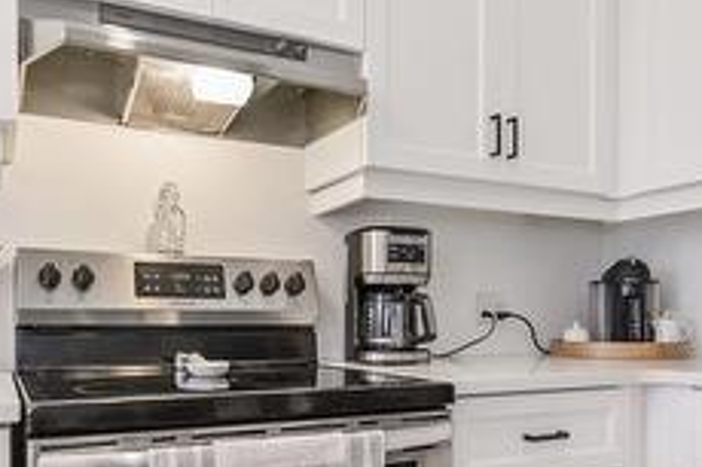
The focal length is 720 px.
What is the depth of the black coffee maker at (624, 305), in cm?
224.0
